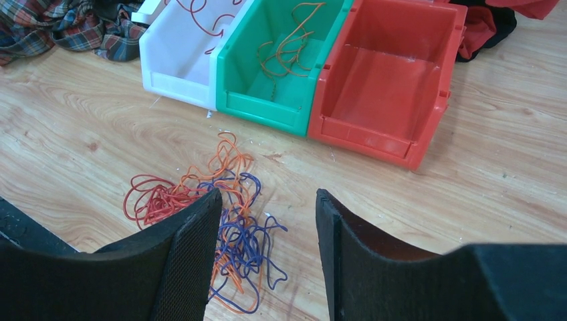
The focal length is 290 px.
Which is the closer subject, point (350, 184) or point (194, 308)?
point (194, 308)

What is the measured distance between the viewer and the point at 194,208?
0.112 meters

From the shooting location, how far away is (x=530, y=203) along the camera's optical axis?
0.925 ft

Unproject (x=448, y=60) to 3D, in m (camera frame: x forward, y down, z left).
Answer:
(0.278, -0.096, -0.163)

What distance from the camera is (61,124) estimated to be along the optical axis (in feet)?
1.419

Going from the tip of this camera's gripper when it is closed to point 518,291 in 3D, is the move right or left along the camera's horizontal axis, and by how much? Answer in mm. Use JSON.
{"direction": "right", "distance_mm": 31}

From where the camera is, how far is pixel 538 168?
0.969 ft

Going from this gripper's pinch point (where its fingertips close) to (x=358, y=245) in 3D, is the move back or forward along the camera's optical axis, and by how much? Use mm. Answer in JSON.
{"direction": "back", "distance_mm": 74}

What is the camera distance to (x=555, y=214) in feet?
0.901

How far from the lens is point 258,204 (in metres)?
0.327

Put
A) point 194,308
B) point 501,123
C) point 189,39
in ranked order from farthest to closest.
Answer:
1. point 189,39
2. point 501,123
3. point 194,308

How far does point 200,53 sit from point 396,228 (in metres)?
0.371

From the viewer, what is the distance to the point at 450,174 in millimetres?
307

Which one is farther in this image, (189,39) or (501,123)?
(189,39)

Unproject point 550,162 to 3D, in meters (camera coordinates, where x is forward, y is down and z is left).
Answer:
(0.296, 0.004, -0.280)

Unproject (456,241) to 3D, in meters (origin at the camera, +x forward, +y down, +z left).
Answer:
(0.279, 0.080, -0.172)

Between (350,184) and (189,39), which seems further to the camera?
(189,39)

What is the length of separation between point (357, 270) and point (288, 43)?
0.401 m

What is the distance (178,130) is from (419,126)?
299mm

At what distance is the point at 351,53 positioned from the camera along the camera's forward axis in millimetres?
357

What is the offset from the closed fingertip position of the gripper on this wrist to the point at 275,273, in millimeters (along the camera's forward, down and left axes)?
(143, 98, -1)

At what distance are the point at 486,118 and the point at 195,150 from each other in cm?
35.2

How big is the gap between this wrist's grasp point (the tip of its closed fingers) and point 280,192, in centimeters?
18.1

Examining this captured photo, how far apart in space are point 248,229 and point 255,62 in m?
0.222

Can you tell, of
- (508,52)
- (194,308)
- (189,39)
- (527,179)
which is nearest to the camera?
(194,308)

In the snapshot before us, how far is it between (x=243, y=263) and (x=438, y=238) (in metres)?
0.198

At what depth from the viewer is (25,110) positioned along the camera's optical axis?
45.9 centimetres
